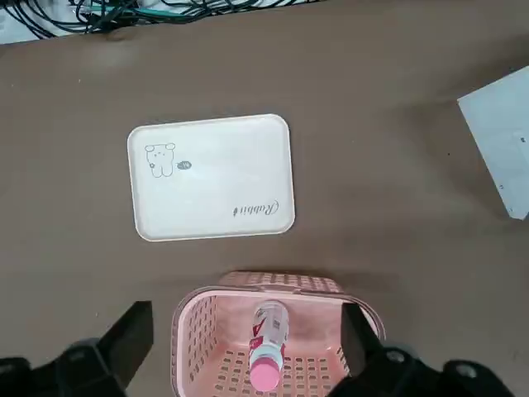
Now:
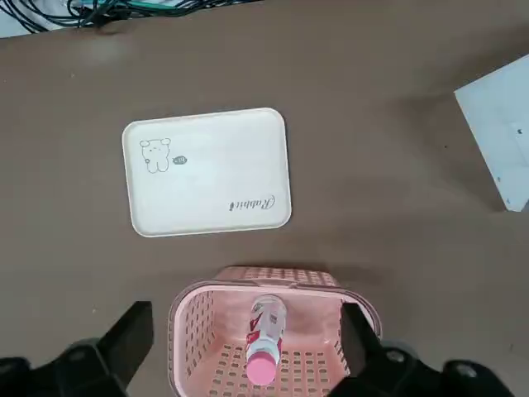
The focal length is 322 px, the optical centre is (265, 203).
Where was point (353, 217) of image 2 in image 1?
[356, 223]
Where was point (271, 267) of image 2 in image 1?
[274, 273]
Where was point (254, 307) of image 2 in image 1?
[257, 312]
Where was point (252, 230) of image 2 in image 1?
[255, 235]
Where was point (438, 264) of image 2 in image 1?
[441, 271]
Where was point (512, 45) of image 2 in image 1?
[515, 55]
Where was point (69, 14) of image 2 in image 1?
[77, 20]
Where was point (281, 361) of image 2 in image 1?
[284, 367]
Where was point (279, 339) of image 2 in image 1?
[282, 345]
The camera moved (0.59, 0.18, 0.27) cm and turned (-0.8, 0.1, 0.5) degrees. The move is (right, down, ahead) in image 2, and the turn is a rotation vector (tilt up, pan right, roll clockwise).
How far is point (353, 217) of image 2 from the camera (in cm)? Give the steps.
Same point in image 1: (356, 223)
Lens distortion: small
With the camera's turn undone = (356, 223) rotated by (0.8, -0.1, -0.5) degrees = (355, 218)
Parallax in x = 355 - 353 = 2 px, too small to triangulate
Depth by eye ≈ 59.9 cm
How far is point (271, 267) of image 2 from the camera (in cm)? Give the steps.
Same point in image 1: (274, 273)
Lens distortion: small
With the camera's turn undone = (274, 273) rotated by (0.8, -0.1, -0.5) degrees = (274, 268)
Parallax in x = 274 - 271 = 3 px, too small to triangulate
Depth by eye ≈ 61.4 cm
